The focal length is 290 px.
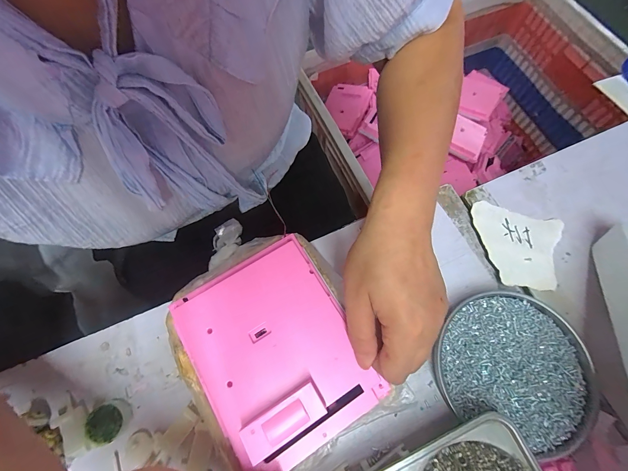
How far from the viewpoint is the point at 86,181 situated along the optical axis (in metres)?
0.217

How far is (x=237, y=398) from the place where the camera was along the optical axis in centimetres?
22.7

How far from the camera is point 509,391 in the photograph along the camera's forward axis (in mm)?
270

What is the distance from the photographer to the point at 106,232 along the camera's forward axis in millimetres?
250

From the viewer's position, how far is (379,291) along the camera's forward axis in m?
0.204

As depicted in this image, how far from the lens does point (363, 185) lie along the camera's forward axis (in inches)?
25.44

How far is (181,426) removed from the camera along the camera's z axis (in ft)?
0.884

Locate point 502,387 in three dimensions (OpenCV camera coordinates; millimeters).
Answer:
(175, 141, 273)

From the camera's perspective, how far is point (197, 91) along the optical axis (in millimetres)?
212

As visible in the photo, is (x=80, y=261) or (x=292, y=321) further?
(x=80, y=261)

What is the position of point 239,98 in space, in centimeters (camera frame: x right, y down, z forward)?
(-5.9, -10.8, 23.2)

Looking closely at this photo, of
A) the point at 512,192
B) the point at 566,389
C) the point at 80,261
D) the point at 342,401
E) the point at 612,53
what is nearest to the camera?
the point at 342,401

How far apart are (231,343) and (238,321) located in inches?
0.70

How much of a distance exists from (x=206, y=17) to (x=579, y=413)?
0.422 metres

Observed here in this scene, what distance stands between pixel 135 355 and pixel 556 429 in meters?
0.392

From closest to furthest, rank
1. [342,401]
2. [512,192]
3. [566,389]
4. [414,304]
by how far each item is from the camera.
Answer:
[414,304] → [342,401] → [566,389] → [512,192]

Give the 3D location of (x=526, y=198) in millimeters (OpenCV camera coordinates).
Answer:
(250, -44, 346)

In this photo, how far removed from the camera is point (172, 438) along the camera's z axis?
10.53 inches

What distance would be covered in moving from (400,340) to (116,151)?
223 mm

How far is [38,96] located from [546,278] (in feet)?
1.448

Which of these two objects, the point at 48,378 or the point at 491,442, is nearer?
the point at 491,442

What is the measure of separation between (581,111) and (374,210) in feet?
3.521

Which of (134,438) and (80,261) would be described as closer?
(134,438)
